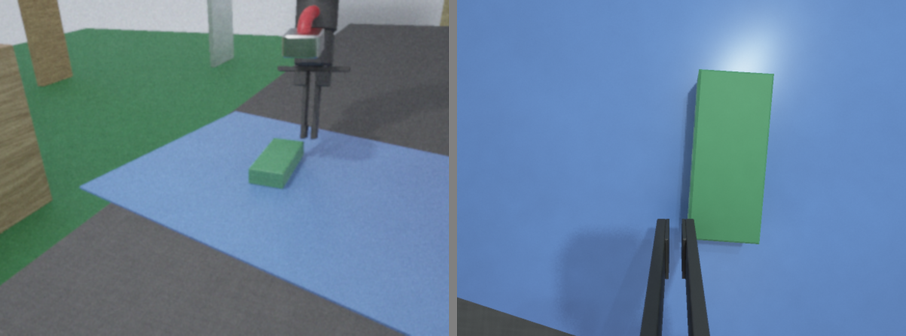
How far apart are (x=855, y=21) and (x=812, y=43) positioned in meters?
0.030

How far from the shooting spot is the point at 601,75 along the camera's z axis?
139 mm

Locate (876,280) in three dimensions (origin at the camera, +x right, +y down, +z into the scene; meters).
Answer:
(0.131, 0.076, 0.144)

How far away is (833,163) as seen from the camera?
0.141 m

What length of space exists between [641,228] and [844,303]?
0.146m

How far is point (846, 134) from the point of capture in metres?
0.140

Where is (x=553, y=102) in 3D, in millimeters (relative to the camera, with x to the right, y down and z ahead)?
(-85, -43, 140)

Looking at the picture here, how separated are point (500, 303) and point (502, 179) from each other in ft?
0.284

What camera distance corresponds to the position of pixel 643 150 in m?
0.141

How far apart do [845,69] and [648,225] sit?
0.163 meters

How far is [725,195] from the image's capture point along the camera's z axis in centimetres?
12.1

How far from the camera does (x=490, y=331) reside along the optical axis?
0.495 feet

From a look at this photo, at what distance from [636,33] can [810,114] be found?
4.90 inches

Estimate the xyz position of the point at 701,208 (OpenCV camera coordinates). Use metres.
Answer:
(0.012, 0.023, 0.121)

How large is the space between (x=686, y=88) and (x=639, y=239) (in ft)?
0.348

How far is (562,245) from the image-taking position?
5.71 inches

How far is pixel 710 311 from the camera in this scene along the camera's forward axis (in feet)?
0.480

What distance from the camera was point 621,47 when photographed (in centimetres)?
13.8
